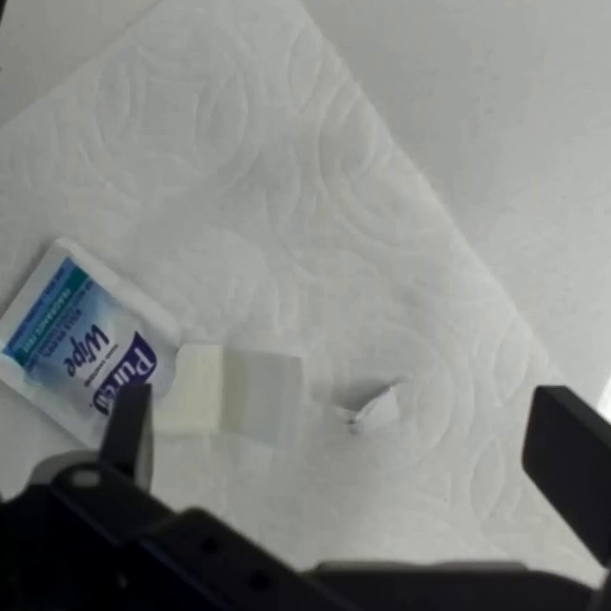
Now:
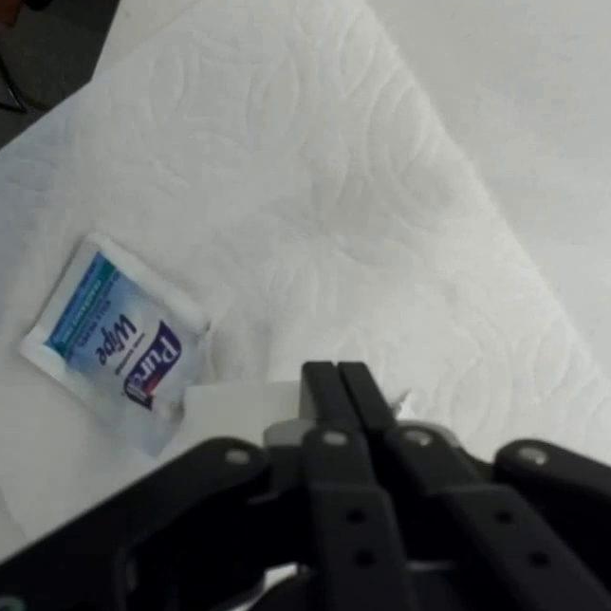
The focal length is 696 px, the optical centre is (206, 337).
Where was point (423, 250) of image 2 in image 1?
[379, 263]
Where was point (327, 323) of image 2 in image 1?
[291, 343]
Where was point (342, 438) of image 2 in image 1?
on the gripper
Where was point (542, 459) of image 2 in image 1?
on the gripper
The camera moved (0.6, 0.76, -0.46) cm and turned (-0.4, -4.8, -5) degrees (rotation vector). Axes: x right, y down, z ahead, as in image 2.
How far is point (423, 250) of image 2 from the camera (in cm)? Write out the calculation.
In image 1: (379, 263)
Lens distortion: small
Corrected for the turn = (379, 263) rotated by (0.4, 4.8, 5) degrees = (449, 275)
Shift in x = 449 − 423 = 26 px
Pixels from centre = 449 − 206 = 243 px
Depth = (focal length × move right − pixels from centre × move ahead) ÷ shift = (696 × 0.6 − 243 × (-0.46)) ÷ 26 = (417.6 − (-111.78)) ÷ 26 = 529.38 ÷ 26 = 20.4 cm
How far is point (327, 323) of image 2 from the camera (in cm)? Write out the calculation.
In image 1: (291, 343)
Lens distortion: small
Corrected for the turn = (291, 343) rotated by (0.4, 4.8, 5) degrees = (350, 348)
Shift in y = 348 − 323 = 25 px
Pixels from centre = 348 − 337 = 11 px
Depth = (focal length × move down − pixels from centre × move ahead) ÷ shift = (696 × 0.76 − 11 × (-0.46)) ÷ 25 = (528.96 − (-5.06)) ÷ 25 = 534.02 ÷ 25 = 21.4 cm
